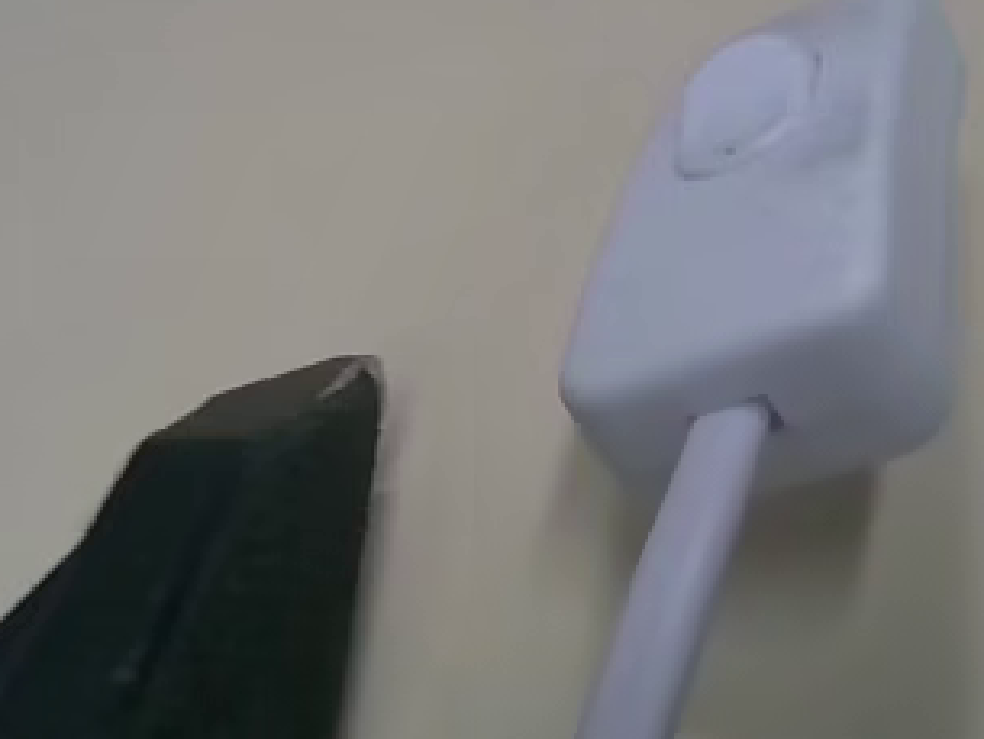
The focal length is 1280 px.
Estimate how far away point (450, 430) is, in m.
0.11
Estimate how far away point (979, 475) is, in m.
0.10
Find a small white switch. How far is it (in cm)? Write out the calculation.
Pixel: (756, 82)
Opposite edges: (677, 153), (799, 46)
Size in the image = sqrt((799 - 677)**2 + (153 - 46)**2) = 162 px
Real size ~ 1.3 cm
Distance from the camera = focal length * real size / size in the image = 1280 * 1.3 / 162 = 10.3 cm
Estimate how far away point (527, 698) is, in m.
0.09
